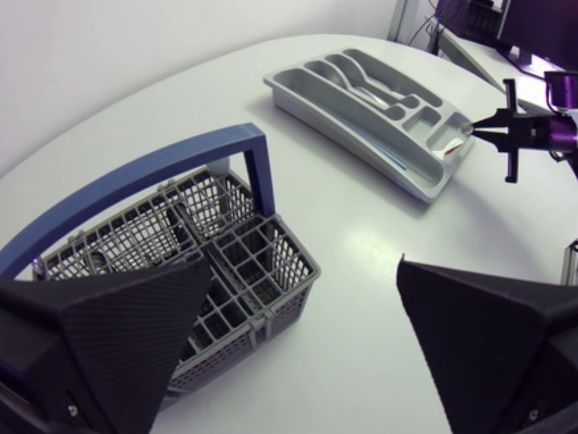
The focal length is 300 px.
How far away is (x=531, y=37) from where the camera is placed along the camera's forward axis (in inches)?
30.67

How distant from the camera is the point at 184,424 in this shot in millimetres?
237

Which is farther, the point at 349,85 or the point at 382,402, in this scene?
the point at 349,85

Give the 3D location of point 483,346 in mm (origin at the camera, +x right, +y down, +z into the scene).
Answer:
(47, 33, 57)

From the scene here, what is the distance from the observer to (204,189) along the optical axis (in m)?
0.260

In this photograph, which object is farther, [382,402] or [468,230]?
[468,230]

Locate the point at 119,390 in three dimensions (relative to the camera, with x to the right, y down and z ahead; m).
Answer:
(-0.039, 0.041, 0.053)

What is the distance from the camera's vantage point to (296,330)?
30.9 cm

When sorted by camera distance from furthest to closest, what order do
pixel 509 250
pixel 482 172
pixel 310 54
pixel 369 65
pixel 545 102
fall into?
1. pixel 545 102
2. pixel 310 54
3. pixel 369 65
4. pixel 482 172
5. pixel 509 250

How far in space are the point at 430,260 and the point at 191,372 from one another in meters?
0.317

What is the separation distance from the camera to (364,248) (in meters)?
0.373

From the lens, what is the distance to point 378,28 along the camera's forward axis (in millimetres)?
1128

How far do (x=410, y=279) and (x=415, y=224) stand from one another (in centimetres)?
33.9

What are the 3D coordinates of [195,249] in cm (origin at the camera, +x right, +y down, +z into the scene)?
(-7.2, 2.6, 22.3)

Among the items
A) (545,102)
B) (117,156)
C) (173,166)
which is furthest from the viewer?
(545,102)

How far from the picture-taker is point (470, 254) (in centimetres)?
37.2

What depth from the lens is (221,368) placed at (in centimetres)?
25.2

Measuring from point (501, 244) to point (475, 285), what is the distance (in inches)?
17.01

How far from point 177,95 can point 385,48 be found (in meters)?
0.634

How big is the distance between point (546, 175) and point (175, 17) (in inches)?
35.85

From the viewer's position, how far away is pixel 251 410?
254mm

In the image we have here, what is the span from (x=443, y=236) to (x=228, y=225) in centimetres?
31.0

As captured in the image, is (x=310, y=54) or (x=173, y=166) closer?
(x=173, y=166)
